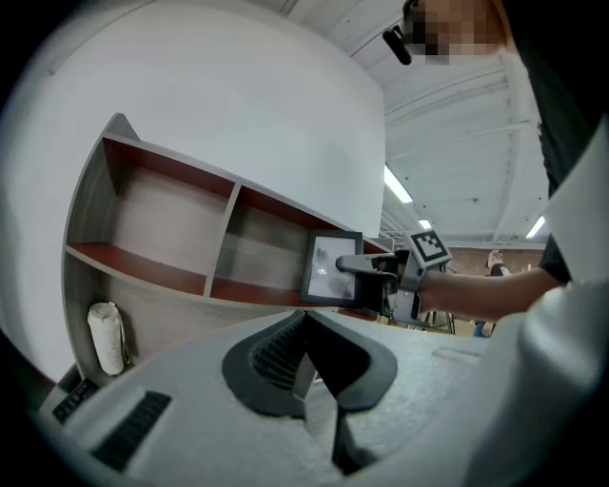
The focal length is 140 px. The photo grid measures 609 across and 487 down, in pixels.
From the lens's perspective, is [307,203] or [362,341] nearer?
[362,341]

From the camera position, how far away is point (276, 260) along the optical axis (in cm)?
40.9

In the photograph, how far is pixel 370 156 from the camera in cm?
66.8

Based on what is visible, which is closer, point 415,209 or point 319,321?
point 319,321

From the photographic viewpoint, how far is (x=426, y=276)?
177mm

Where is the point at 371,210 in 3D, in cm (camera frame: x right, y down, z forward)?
(32.2, -15.2, 65.6)

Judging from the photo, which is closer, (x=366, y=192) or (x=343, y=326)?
(x=343, y=326)

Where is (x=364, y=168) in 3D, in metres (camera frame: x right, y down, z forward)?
(0.292, -0.360, 0.633)

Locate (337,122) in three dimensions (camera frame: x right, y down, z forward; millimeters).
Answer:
(145, -548, 537)

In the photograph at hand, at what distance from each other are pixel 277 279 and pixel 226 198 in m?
0.261

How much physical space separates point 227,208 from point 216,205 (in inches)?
5.08

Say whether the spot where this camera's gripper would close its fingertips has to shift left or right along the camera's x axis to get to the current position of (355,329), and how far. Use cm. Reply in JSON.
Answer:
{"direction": "right", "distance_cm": 2.1}

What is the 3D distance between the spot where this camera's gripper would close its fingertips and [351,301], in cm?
15.9

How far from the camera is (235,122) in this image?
32.4cm

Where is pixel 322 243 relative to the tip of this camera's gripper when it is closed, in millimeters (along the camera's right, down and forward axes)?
(26, -51, 183)

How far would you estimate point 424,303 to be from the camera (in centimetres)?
17.7

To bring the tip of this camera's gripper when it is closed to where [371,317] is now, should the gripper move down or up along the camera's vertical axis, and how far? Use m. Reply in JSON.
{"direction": "down", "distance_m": 0.243}

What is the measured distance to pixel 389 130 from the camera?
143.9 cm

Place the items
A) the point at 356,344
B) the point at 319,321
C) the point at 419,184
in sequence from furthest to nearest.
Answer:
1. the point at 419,184
2. the point at 319,321
3. the point at 356,344

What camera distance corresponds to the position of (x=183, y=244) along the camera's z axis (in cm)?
27.7

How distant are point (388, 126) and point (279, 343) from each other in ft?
7.520

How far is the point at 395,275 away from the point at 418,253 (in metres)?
0.049

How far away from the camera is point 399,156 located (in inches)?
70.03

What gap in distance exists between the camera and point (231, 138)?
0.324 meters

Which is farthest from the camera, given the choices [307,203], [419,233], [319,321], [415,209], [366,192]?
[415,209]

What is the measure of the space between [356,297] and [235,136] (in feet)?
1.640

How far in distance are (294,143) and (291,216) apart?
0.273 meters
